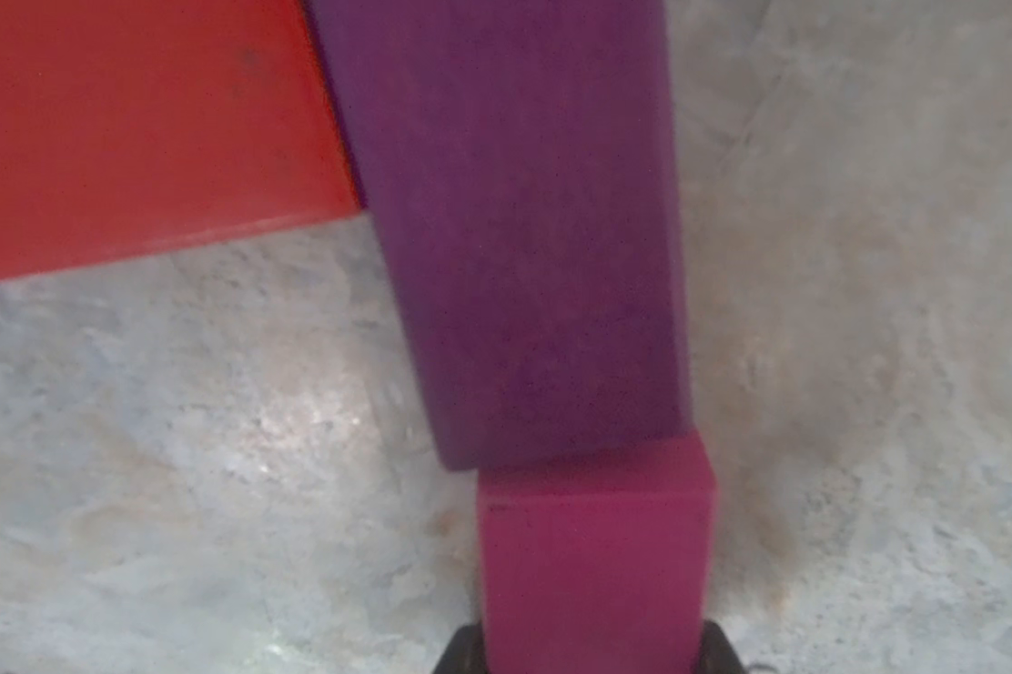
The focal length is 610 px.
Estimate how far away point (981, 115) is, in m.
0.073
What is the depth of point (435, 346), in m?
0.063
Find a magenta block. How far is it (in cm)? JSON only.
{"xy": [593, 552], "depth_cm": 7.3}
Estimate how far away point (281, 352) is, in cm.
7.9
